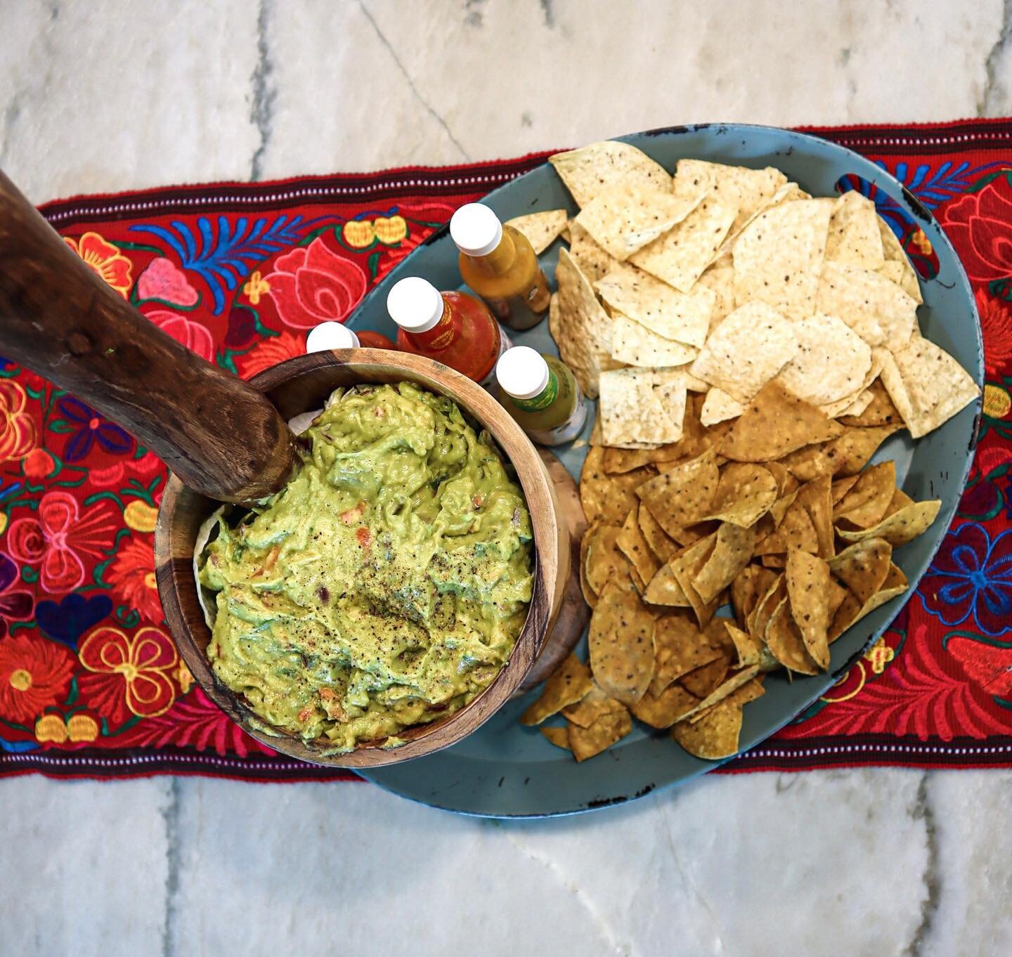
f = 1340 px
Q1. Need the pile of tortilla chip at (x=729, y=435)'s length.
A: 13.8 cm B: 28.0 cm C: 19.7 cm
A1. B

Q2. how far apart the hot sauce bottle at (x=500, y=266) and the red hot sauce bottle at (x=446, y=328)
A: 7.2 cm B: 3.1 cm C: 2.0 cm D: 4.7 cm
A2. D

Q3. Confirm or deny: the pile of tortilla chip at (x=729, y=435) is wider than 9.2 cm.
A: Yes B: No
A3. A

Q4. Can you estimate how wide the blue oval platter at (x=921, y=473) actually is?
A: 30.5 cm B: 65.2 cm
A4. A

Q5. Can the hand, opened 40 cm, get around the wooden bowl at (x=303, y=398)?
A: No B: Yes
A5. B

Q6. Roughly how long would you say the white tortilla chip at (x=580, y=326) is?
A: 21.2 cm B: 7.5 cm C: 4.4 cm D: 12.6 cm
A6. B

